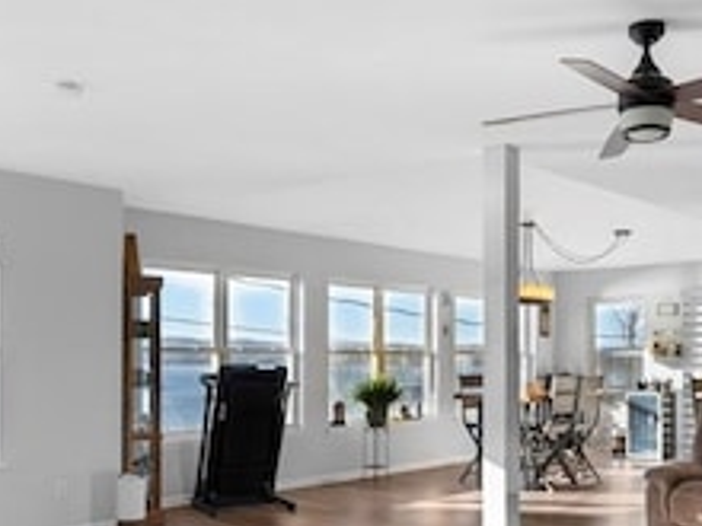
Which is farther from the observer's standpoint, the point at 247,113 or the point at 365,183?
the point at 365,183

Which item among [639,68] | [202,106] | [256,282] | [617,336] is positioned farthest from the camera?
[617,336]

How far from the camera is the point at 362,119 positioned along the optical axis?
467cm

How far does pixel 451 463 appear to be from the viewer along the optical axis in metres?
9.76

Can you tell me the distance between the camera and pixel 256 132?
4986 mm

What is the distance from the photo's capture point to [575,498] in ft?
24.5

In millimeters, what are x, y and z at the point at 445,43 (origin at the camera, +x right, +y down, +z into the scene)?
(365, -797, 3545)

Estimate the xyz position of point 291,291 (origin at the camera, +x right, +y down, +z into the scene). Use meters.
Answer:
(-0.50, 0.29, 8.50)

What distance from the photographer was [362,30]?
3456mm

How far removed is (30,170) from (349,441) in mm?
4030

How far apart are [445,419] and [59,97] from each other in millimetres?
6375

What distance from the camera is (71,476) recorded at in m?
6.23

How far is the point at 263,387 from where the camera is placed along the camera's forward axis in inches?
289

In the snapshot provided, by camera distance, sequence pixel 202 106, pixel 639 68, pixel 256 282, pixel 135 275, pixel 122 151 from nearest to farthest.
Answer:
pixel 639 68, pixel 202 106, pixel 122 151, pixel 135 275, pixel 256 282

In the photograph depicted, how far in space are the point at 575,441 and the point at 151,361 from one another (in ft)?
12.9

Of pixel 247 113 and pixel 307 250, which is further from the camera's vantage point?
pixel 307 250

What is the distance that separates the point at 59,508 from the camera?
6130 mm

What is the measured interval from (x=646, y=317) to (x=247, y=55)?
817 cm

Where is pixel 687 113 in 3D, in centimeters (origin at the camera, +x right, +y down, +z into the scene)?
(125, -54, 340)

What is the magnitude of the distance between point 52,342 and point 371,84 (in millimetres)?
3209

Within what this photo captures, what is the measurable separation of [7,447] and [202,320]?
225cm

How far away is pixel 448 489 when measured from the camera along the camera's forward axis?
26.4 feet

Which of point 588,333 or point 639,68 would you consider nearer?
point 639,68
